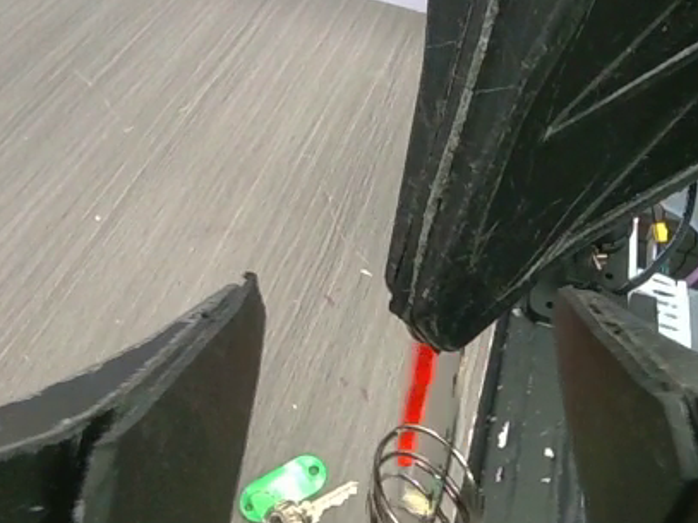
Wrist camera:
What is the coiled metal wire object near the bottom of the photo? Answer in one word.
Spring

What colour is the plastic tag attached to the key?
The plastic tag is green.

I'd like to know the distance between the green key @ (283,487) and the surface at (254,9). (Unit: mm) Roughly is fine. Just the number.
480

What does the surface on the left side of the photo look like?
It is a greyish-brown surface with a streaky, wood-grain look.

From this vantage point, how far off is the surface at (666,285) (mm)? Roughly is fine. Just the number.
478

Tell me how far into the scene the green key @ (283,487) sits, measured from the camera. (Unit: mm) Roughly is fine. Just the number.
376

